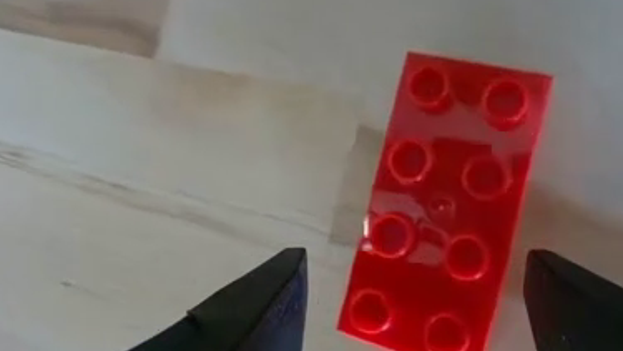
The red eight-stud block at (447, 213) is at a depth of 11 centimetres.
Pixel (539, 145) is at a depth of 12 centimetres.
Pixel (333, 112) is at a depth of 14 centimetres.
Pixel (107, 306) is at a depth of 17 centimetres.
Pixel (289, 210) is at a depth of 15 centimetres.
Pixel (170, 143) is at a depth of 17 centimetres.
